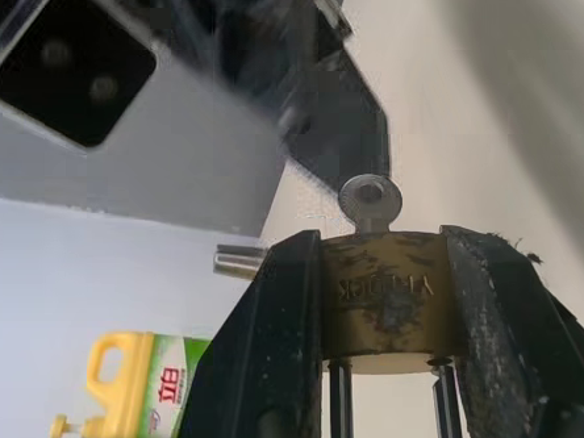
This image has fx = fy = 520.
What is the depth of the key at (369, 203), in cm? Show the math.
Real size: about 1.3 cm
Endpoints: (338, 203), (401, 203)
Apparent size = 401 - 338 = 63 px
Distance = focal length * real size / apparent size = 520 * 1.3 / 63 = 10.7 cm
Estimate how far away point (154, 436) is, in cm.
62.5
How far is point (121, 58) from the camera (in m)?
0.163
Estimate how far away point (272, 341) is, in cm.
6.4
